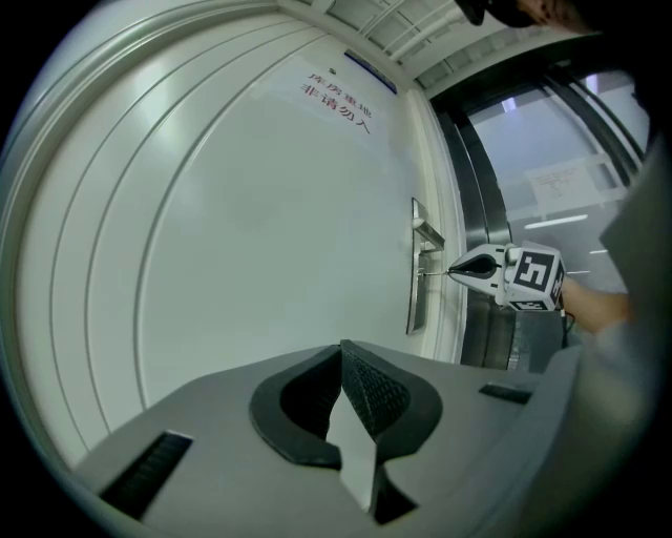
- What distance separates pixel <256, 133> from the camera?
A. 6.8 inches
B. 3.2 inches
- A. 6.8 inches
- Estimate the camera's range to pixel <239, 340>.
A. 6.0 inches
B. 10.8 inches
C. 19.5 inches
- A. 6.0 inches
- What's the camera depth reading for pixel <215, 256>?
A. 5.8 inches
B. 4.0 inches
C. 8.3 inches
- A. 5.8 inches
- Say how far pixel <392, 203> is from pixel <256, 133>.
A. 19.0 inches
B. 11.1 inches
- B. 11.1 inches
